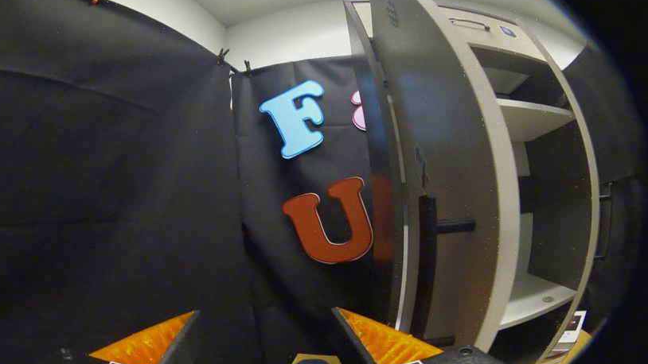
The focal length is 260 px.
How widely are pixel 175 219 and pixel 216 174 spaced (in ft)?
0.87

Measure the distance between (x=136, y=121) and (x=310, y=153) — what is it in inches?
24.93

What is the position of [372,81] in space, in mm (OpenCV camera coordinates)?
(90, -193, 400)

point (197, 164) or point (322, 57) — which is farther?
point (322, 57)

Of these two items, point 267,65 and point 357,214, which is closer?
point 357,214

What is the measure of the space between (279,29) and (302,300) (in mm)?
1945

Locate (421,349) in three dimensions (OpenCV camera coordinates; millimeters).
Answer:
(51, 83, 87)

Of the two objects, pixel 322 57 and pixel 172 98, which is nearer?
pixel 172 98

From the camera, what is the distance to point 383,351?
0.09 metres

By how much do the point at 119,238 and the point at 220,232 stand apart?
0.38 m

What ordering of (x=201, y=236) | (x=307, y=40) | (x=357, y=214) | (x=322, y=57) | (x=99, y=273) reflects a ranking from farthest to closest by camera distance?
(x=307, y=40) > (x=322, y=57) > (x=357, y=214) > (x=201, y=236) > (x=99, y=273)

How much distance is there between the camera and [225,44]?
1630mm

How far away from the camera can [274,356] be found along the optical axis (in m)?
0.83

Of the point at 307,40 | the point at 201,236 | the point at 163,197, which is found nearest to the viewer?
the point at 163,197

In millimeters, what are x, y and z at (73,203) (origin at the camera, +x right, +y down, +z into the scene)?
(-533, 42, 348)

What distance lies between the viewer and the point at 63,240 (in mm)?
307

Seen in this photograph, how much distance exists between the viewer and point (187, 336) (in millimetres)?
95

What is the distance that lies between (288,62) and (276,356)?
150.0cm

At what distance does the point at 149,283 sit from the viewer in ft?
1.66

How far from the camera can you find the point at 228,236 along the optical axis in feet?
2.76

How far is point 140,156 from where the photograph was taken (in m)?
0.55

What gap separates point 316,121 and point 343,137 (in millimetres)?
134

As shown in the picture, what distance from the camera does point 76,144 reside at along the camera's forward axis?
36.2cm
